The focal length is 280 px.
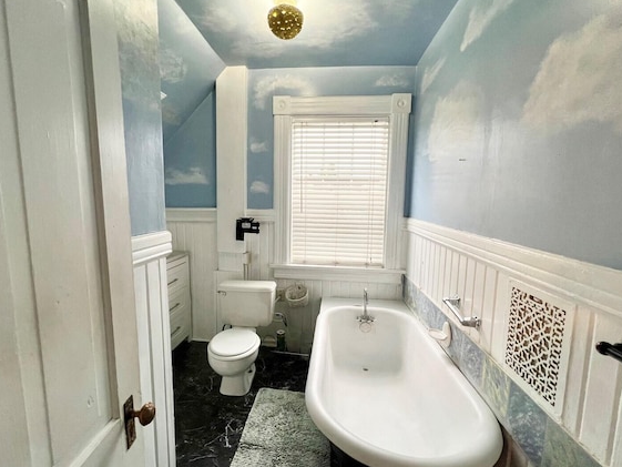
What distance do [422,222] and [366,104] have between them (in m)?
1.02

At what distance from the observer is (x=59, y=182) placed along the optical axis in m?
0.47

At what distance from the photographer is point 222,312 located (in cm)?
219

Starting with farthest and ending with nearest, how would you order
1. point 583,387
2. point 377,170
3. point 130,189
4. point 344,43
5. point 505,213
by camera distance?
point 377,170
point 344,43
point 505,213
point 130,189
point 583,387

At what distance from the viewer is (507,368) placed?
1.03 metres

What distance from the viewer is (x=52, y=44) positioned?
46cm

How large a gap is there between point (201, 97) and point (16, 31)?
2.04m

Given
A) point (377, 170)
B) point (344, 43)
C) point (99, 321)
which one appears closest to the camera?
point (99, 321)

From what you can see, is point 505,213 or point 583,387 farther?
point 505,213

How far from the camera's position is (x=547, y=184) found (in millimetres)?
885

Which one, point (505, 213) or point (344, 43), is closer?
point (505, 213)

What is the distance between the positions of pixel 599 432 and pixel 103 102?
4.40 ft

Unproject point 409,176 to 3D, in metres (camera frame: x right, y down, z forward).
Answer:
(0.77, -0.45, 2.25)

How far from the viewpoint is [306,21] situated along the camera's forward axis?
162cm

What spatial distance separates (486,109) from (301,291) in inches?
69.7

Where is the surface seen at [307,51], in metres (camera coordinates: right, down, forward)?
(-0.03, -1.26, 1.95)

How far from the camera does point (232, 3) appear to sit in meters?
1.49

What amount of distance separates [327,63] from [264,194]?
43.7 inches

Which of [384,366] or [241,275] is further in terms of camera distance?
[241,275]

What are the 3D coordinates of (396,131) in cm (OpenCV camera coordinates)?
(66, -79, 221)

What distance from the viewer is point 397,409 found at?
1645 millimetres

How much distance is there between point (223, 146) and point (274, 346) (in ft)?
5.89

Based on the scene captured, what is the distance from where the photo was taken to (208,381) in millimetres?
2078
